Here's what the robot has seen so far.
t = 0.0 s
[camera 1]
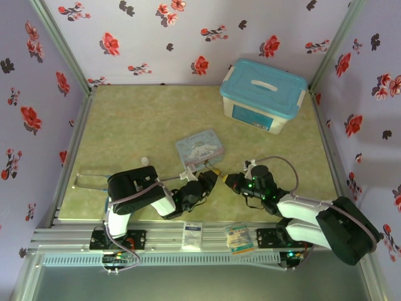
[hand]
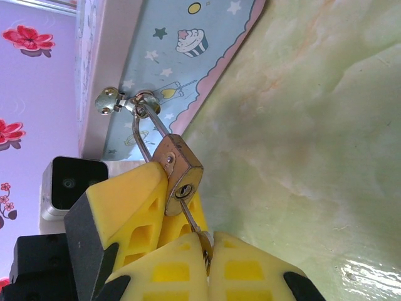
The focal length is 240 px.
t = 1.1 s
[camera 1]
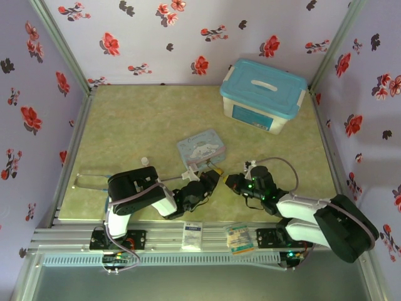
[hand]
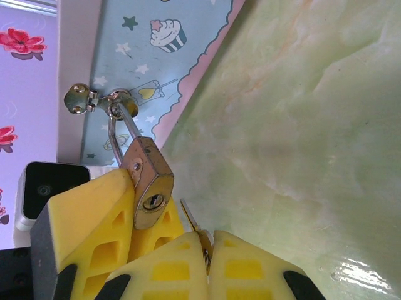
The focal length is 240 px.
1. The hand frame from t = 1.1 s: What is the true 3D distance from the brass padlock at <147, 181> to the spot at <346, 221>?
Approx. 8 centimetres.
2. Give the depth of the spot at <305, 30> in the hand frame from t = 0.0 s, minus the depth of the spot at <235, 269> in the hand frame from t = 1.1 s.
4 centimetres.
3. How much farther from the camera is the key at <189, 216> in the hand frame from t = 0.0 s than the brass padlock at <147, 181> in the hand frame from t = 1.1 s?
2 centimetres.
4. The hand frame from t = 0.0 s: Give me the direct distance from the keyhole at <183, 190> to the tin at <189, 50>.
Approx. 8 centimetres.
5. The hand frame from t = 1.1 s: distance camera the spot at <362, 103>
Approx. 8 centimetres.
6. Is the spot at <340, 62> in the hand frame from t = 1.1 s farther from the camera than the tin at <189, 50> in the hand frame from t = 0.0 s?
No.
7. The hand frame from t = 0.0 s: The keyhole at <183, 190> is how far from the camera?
Approx. 11 centimetres.
